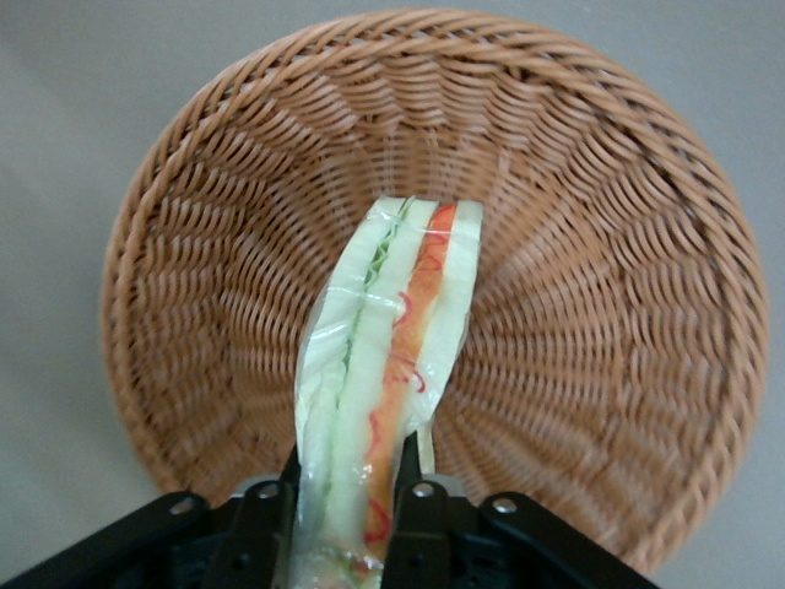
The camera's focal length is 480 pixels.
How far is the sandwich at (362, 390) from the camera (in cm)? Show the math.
Physical size ≈ 4.6 cm
Edge pixels: (296, 375), (436, 407)
Size in pixels = sqrt((436 - 296)^2 + (407 - 375)^2) = 144 px
Distance from the camera = focal length * physical size / size in pixels = 480 * 4.6 / 144 = 15.3 cm
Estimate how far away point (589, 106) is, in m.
0.182
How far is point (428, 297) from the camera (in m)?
0.166
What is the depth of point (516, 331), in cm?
24.7
